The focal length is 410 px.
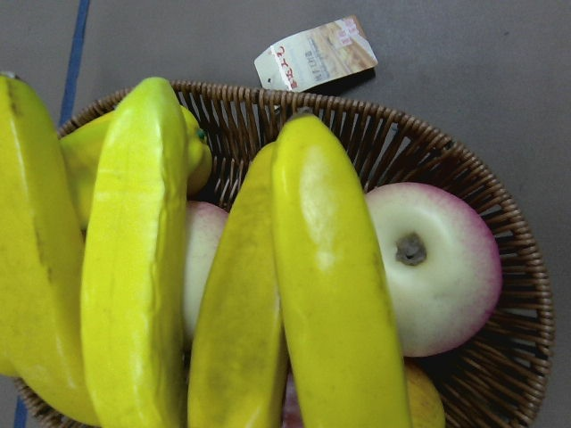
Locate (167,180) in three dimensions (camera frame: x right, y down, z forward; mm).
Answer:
(-49, -13, 170)

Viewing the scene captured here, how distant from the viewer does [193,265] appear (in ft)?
0.633

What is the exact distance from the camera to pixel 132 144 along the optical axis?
172 mm

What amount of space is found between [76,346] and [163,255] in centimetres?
5.6

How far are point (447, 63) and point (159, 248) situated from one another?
0.665 ft

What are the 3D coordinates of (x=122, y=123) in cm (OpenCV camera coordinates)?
(-7.0, -3.8, 17.6)

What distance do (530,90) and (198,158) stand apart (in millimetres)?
196

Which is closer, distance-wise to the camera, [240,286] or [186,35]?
[240,286]

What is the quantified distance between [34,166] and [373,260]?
0.151 m

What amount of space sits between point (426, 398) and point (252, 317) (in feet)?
0.325

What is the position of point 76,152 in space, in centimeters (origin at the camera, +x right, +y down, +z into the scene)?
(-10.8, -3.1, 21.1)

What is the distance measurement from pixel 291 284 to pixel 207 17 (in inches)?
8.72

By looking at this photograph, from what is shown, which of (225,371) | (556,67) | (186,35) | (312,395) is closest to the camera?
(312,395)

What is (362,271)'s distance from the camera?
14.1 centimetres

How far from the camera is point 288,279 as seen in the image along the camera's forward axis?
0.146m

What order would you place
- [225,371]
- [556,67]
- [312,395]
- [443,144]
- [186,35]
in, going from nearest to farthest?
[312,395] → [225,371] → [443,144] → [556,67] → [186,35]

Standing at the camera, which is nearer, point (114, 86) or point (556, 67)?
point (556, 67)

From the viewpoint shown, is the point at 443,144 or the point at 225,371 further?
the point at 443,144

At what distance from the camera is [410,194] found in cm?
18.1

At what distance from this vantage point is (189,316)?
0.186m

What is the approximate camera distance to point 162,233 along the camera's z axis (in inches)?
6.49

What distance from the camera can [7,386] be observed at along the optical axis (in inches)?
11.79

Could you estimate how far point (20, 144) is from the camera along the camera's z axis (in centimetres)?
18.1
